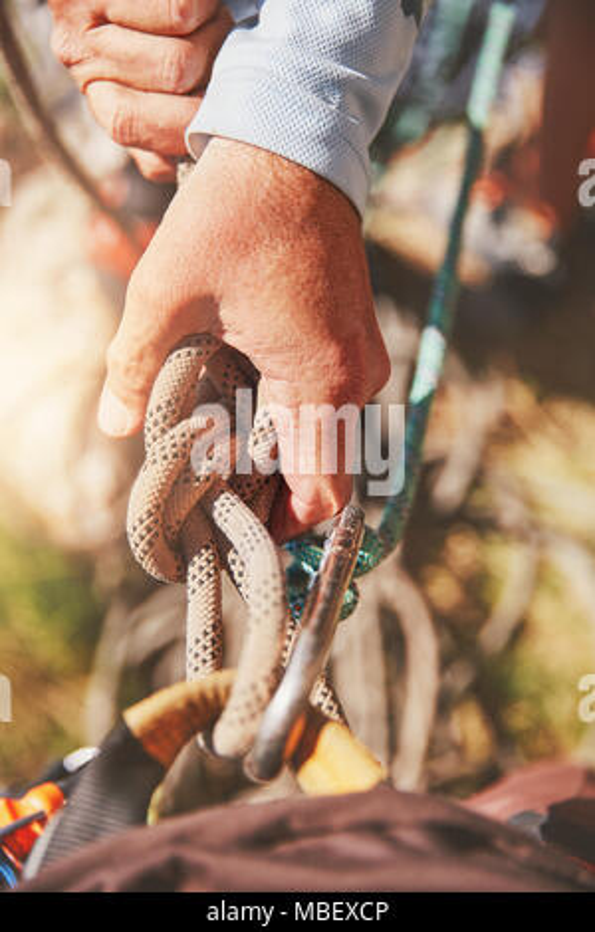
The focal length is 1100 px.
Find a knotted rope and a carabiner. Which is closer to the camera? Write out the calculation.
Knotted rope: pixel (215, 526), depth ≈ 48.3 cm
Carabiner: pixel (308, 649), depth ≈ 40.3 cm
Comparison: 40.3 < 48.3
Closer: carabiner
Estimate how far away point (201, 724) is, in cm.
40.8
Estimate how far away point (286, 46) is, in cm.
48.2
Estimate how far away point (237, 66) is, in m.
0.49
